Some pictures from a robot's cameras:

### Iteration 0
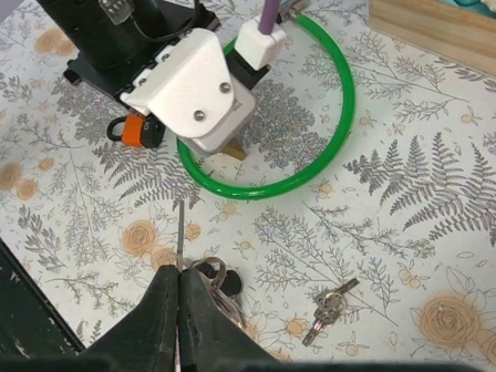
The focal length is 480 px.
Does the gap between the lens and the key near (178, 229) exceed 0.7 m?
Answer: No
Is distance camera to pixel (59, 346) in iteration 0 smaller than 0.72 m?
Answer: Yes

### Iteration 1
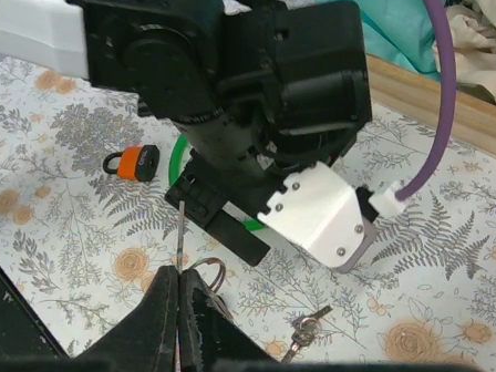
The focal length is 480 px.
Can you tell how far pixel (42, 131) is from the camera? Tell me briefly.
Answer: Roughly 0.653 m.
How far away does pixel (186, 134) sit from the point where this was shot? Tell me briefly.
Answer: Roughly 0.298 m.
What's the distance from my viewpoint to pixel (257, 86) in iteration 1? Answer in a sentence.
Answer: The camera is 0.269 m from pixel (257, 86) in iteration 1.

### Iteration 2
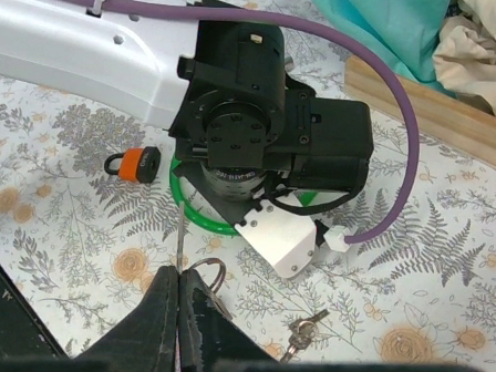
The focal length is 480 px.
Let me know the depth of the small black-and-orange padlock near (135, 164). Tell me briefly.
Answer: Roughly 0.570 m from the viewpoint.
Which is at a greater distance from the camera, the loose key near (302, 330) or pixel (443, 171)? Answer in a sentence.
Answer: Pixel (443, 171) is farther.
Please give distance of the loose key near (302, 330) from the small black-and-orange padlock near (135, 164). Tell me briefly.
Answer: About 0.273 m apart.
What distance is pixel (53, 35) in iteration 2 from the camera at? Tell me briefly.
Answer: Depth: 0.248 m.

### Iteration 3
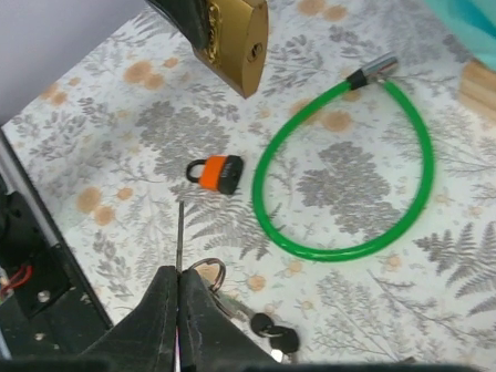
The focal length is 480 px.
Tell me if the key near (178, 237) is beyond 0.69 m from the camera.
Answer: No
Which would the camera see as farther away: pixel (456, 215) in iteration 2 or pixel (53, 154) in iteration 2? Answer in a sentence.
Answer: My answer is pixel (53, 154) in iteration 2.
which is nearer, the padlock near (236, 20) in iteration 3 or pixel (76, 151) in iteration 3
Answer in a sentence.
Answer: The padlock near (236, 20) in iteration 3 sits closer.
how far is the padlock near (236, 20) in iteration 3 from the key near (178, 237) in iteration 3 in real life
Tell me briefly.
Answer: Just about 0.350 m.
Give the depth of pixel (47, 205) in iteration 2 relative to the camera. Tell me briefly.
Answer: Somewhere near 0.583 m.
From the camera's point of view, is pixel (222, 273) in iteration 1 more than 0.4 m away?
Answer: Yes
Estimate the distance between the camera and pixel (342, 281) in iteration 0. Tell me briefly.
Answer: Close to 0.422 m.
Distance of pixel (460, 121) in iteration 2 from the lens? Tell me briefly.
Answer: Around 0.517 m.
